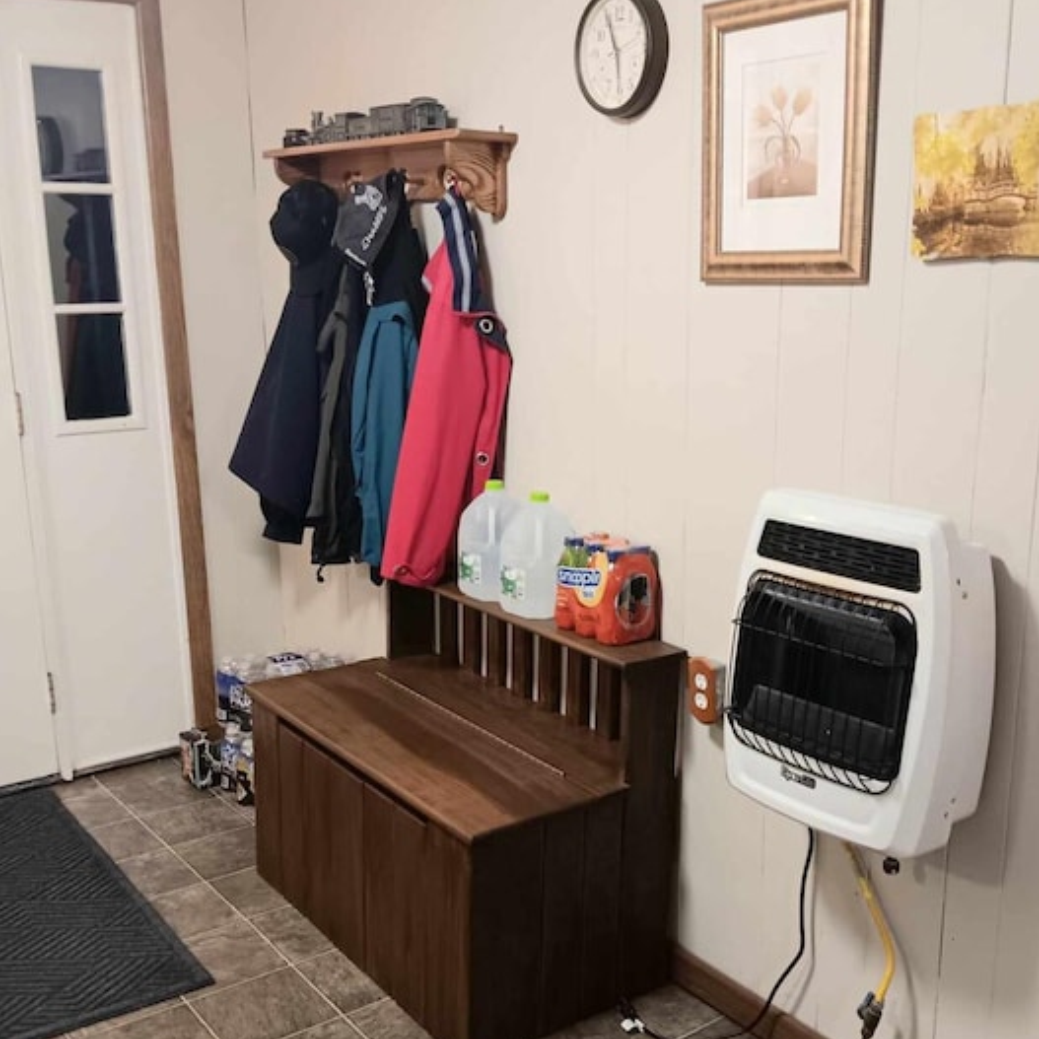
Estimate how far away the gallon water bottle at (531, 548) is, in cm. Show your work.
Edges: (545, 493), (519, 618)
True size ≈ 28.4 cm
Size in pixels = √((545 − 519)² + (618 − 493)²) = 128 px
Focal length ≈ 1350 px
Distance from the camera = focal length × true size ÷ size in pixels = 1350 × 28.4 ÷ 128 = 299.5 cm
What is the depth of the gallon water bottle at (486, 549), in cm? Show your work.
Edges: (495, 479), (473, 599)
True size ≈ 28.4 cm
Size in pixels = √((495 − 473)² + (599 − 479)²) = 122 px
Distance from the camera = focal length × true size ÷ size in pixels = 1350 × 28.4 ÷ 122 = 314.3 cm
